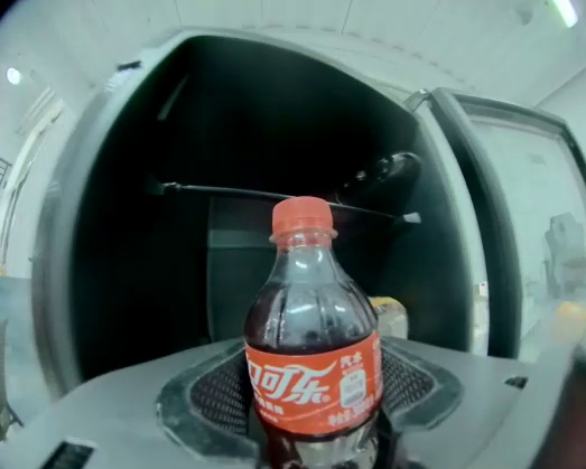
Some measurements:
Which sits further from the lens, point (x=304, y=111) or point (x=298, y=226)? Point (x=304, y=111).
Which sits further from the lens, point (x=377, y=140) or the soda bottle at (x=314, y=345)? Point (x=377, y=140).
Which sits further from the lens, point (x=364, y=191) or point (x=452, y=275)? Point (x=364, y=191).
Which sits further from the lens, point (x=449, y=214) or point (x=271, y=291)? Point (x=449, y=214).
